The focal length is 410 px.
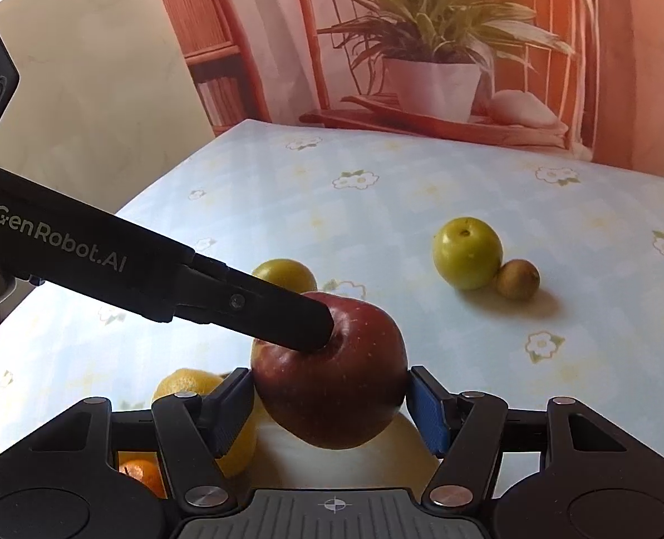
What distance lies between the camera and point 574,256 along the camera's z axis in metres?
0.270

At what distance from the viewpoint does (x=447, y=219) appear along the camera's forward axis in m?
0.335

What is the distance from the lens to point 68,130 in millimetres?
867

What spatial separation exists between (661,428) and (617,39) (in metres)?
0.399

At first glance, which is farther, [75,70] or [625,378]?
[75,70]

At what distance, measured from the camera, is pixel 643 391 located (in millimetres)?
180

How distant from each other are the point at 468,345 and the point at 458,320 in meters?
0.021

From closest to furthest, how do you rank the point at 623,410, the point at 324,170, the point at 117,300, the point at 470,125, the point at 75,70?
the point at 117,300, the point at 623,410, the point at 324,170, the point at 470,125, the point at 75,70

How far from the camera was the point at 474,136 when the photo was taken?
0.512m

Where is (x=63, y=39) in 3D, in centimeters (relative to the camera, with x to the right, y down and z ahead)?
(-64.7, -56.2, 73.6)

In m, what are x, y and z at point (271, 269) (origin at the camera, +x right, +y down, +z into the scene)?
(-0.039, 0.000, 0.266)

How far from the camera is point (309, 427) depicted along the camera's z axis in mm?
130

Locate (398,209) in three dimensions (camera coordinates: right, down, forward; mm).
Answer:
(59, -53, 361)

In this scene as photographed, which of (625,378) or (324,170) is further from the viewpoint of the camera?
(324,170)

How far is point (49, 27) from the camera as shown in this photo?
702 millimetres

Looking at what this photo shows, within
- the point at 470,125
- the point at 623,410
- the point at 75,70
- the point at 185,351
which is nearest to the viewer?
the point at 623,410

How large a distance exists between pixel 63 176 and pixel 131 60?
35.5cm

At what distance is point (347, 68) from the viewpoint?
57.1 centimetres

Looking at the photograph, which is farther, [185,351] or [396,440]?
[185,351]

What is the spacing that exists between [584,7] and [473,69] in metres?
0.169

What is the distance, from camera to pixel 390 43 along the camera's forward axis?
1.634ft

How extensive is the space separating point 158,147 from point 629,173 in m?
1.039

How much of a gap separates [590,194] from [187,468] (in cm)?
37.7
